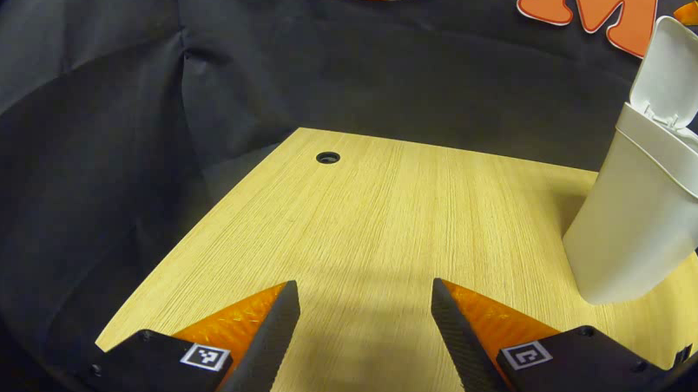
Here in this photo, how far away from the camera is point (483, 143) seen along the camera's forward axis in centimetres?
47.9

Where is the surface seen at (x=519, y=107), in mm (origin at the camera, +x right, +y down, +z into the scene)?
(307, -172, 407)

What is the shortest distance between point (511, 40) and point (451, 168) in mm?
278

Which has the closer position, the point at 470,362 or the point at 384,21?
the point at 470,362

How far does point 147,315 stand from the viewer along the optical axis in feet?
0.702

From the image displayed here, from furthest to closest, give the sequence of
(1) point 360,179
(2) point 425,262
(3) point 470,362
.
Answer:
(1) point 360,179
(2) point 425,262
(3) point 470,362

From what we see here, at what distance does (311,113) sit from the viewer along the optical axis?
54.1 centimetres

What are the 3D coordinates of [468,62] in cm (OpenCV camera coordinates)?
(20.0, -25.0, 38.2)

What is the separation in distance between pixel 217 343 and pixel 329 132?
1.742ft

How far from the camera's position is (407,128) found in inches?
19.91

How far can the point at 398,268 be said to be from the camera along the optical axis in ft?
0.960

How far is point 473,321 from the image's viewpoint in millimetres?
93

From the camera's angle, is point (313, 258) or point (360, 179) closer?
point (313, 258)

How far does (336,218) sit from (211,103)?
1.339 ft

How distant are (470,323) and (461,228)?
266 mm

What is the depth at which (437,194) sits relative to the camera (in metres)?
0.398

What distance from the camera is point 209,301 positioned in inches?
9.68

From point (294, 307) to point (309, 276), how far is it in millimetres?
151

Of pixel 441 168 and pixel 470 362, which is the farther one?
pixel 441 168

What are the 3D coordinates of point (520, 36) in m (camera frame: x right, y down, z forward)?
(0.280, -0.285, 0.315)

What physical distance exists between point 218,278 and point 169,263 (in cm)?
7.7

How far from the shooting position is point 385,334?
0.741ft

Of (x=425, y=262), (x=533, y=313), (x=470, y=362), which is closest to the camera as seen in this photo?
(x=470, y=362)
